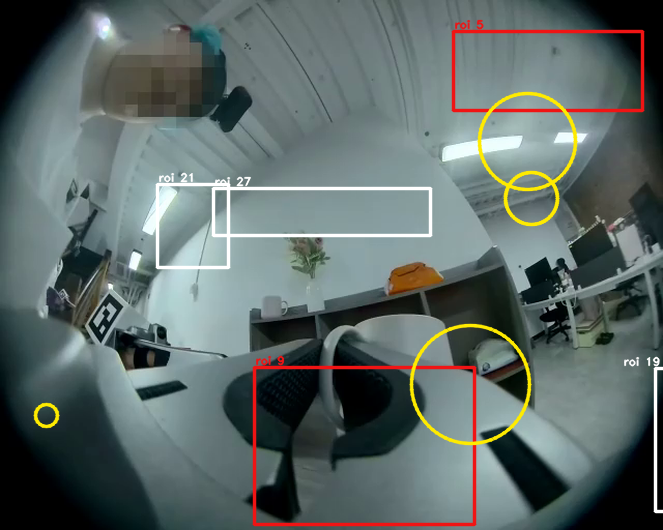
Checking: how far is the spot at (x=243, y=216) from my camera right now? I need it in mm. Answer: 1153 millimeters
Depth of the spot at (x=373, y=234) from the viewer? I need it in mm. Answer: 634 millimeters
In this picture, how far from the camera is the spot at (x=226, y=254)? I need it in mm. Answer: 1083 millimeters
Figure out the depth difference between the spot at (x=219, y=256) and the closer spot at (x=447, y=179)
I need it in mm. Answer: 558 millimeters
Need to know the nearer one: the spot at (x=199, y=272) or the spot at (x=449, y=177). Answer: The spot at (x=449, y=177)
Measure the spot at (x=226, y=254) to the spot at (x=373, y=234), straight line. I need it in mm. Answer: 1086 millimeters
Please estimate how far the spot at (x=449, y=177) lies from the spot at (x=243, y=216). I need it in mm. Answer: 1385 millimeters
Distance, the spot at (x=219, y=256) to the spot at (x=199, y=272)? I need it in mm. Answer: 363 millimeters
